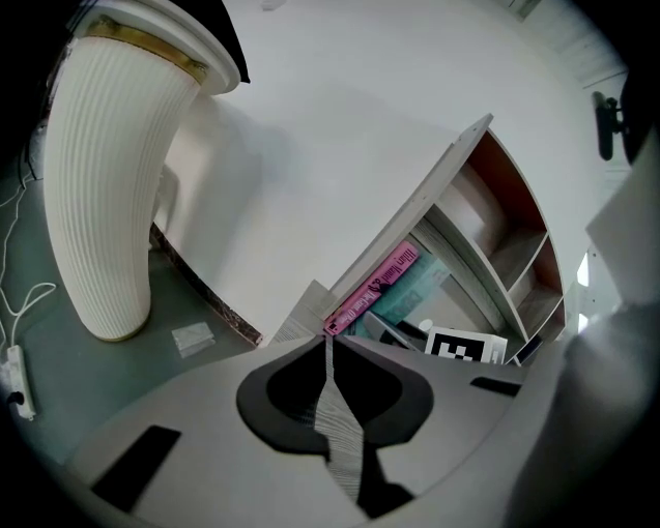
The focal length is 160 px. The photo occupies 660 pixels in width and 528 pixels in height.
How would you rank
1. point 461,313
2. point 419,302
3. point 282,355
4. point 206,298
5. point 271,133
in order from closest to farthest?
1. point 282,355
2. point 419,302
3. point 271,133
4. point 461,313
5. point 206,298

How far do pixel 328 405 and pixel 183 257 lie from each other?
786 millimetres

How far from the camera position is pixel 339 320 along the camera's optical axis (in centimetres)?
30.9

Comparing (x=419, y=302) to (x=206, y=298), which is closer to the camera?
(x=419, y=302)

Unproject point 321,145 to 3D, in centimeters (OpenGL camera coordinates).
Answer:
(-2.1, 31.8, -35.8)

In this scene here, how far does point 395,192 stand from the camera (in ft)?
1.187

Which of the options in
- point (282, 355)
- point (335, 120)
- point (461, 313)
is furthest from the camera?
point (461, 313)

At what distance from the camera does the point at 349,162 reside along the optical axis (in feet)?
1.183

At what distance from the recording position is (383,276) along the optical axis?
0.268m

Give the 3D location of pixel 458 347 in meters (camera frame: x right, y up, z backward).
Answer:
(0.125, -0.082, -0.117)

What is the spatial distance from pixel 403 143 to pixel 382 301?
394 millimetres

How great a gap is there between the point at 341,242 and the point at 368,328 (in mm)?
250

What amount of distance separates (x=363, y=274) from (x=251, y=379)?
0.265 m

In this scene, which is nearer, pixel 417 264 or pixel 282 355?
pixel 282 355

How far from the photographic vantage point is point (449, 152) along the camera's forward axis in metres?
0.286

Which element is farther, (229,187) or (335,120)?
(229,187)

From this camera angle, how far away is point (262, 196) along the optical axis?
0.423 m

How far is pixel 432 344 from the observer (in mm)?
137

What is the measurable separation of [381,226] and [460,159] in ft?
0.763

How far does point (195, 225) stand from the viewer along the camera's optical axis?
0.495 metres

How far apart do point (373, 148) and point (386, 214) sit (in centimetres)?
17.8

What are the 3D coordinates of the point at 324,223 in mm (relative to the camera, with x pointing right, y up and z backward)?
(-14, 112, -416)

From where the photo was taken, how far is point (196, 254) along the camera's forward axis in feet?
1.737
